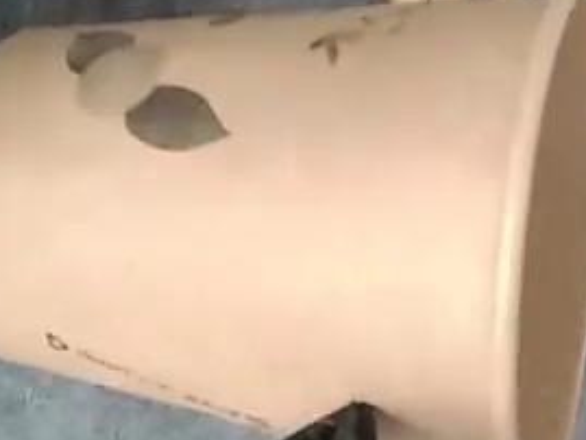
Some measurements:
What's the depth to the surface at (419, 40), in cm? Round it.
12 cm
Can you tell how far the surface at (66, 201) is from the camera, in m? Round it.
0.14 m
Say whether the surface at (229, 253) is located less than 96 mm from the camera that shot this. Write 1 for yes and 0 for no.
0
